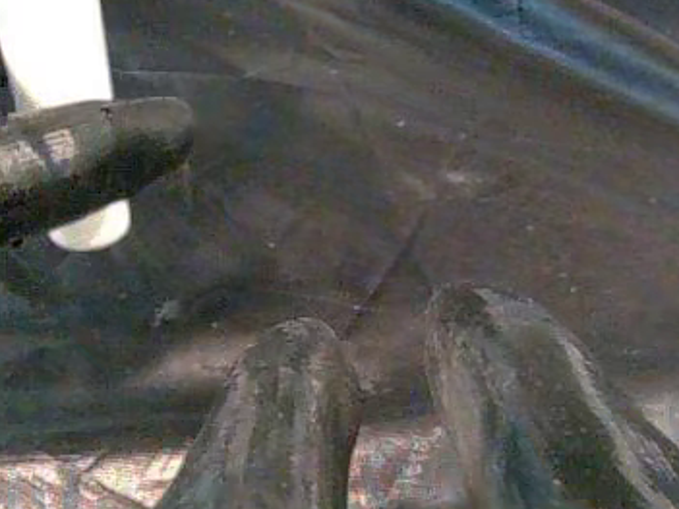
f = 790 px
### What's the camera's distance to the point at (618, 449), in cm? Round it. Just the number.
6

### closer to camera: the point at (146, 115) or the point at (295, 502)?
point at (295, 502)

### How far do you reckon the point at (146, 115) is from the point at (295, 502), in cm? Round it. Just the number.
13

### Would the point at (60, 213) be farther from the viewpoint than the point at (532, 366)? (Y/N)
Y.

